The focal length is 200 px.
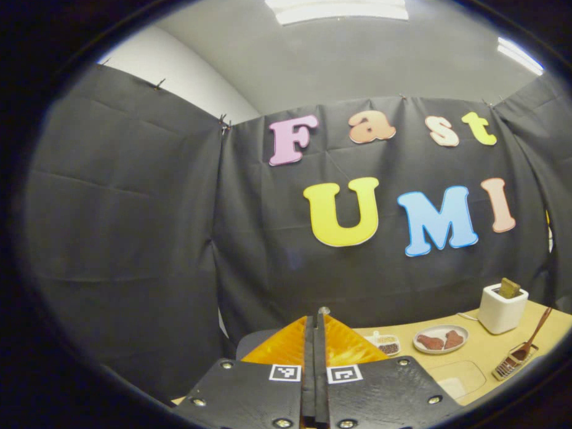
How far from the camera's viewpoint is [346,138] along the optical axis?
0.949 m

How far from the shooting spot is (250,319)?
0.955m

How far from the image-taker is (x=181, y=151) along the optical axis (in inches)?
38.29

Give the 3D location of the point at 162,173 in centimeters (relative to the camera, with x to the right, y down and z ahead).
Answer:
(-64.3, -23.4, 84.5)

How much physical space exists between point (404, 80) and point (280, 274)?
112.53 inches

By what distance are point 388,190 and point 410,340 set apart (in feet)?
2.444

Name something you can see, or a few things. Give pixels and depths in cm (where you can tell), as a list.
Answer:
- divided dish [384, 343]: 52.3 cm
- plate [440, 339]: 38.5 cm
- toaster [502, 307]

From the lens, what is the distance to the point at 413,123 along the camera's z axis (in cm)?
79.2

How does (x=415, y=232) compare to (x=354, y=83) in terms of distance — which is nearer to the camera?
(x=415, y=232)

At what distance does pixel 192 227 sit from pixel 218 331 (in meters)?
0.661

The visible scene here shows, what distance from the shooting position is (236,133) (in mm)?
1279

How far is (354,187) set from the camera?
0.848 meters

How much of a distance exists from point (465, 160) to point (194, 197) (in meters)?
1.464

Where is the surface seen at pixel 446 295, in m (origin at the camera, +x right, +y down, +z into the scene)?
(0.704, 0.424, 0.596)

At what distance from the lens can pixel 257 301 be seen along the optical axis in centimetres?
96.6

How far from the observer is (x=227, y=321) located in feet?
3.214

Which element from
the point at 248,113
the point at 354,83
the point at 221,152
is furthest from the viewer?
the point at 248,113

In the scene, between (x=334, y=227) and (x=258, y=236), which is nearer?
(x=334, y=227)
